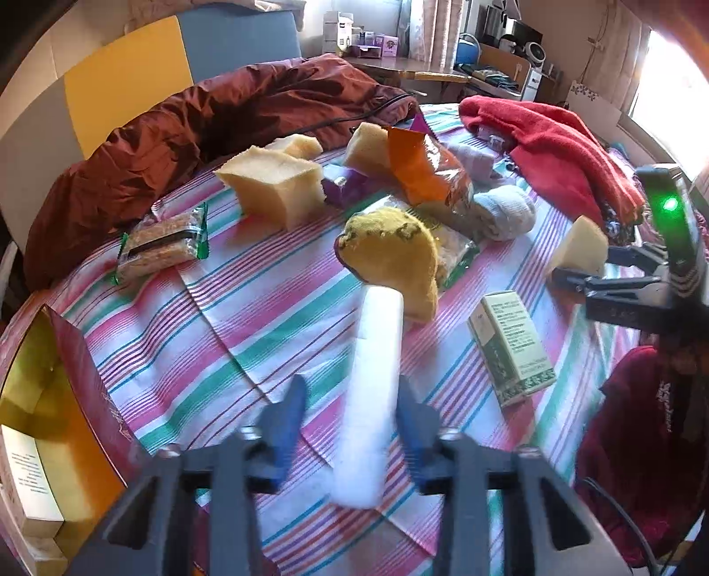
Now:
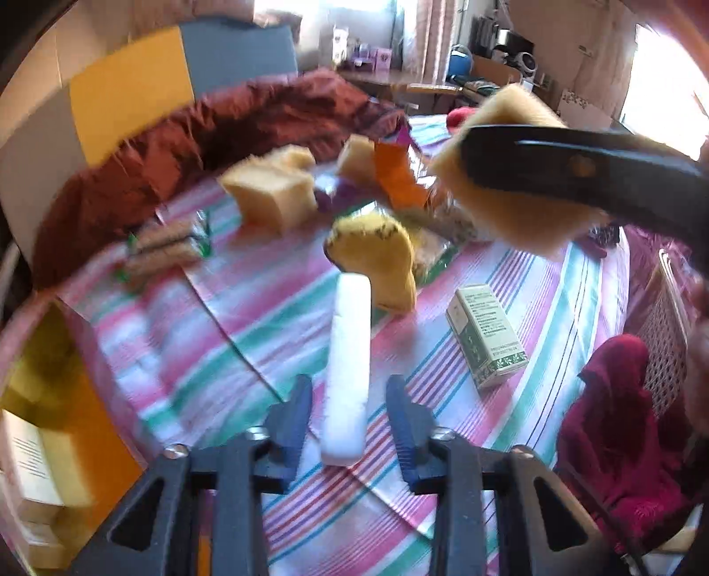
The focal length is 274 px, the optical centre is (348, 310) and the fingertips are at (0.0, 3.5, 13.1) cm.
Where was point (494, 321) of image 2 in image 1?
[522, 335]
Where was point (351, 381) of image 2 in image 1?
[371, 416]
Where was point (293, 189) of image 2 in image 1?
[298, 180]
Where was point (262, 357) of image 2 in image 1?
[265, 373]
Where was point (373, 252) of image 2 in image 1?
[393, 255]
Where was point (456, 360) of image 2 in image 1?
[478, 375]
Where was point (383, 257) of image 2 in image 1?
[404, 261]
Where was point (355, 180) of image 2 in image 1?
[366, 170]
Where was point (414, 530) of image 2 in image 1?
[430, 556]
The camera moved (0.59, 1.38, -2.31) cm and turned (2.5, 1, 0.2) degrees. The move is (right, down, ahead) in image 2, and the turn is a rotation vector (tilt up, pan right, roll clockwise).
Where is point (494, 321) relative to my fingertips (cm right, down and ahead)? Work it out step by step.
Same point in image 1: (522, 335)
Lens distortion: too large to triangulate
Depth by eye ≈ 17.3 cm
Right of the camera ≈ 10.3 cm
Down from the camera ≈ 0.8 cm
From the fingertips = (right, down, depth) − fingertips = (10.3, 0.8, 17.3) − (0.0, 3.5, 13.1) = (10.3, -2.7, 4.2) cm
If I closed now, would that point be between the fingertips? no
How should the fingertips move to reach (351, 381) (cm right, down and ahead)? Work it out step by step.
Same point in image 1: (371, 416)
Lens distortion: too large to triangulate
Depth by eye ≈ 11.7 cm
Right of the camera = (x − centre x) × depth ÷ focal length = (351 − 348) × 11.7 ÷ 274 = 0.1 cm
Down from the camera = (y − centre y) × depth ÷ focal length = (381 − 310) × 11.7 ÷ 274 = 3.0 cm
From the fingertips = (right, down, depth) − fingertips = (0.1, 3.0, 11.7) − (0.0, 3.5, 13.1) = (0.1, -0.5, -1.4) cm
If I closed now, would that point be between the fingertips? yes
